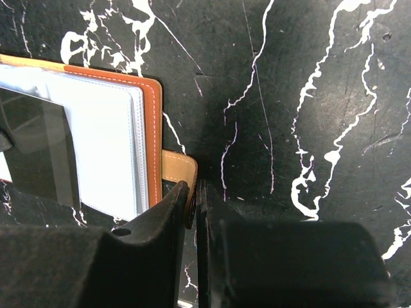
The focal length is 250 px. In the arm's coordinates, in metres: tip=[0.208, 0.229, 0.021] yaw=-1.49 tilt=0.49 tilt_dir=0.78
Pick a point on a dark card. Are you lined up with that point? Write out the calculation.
Dark card: pixel (38, 154)
Going straight down, the gripper lands at: (193, 183)
Offset right in the image ≈ -0.108 m
Offset up in the image ≈ 0.005 m
Image right, in the arm's axes = (cos(yaw), sin(yaw)) = (cos(-1.49), sin(-1.49)) = (0.081, -0.997)
Image up, in the arm's axes = (-sin(yaw), cos(yaw)) = (0.997, 0.081)
Move = offset right × image right + offset up × image up = -0.108 × (0.081, -0.997) + 0.005 × (0.997, 0.081) = (-0.004, 0.108) m
Target = tip + move = (0.208, 0.229) + (-0.004, 0.108) = (0.204, 0.337) m
Distance to move = √((-0.004)² + 0.108²) = 0.108 m
Lined up (within 0.02 m)? 0.108 ≥ 0.02, so no
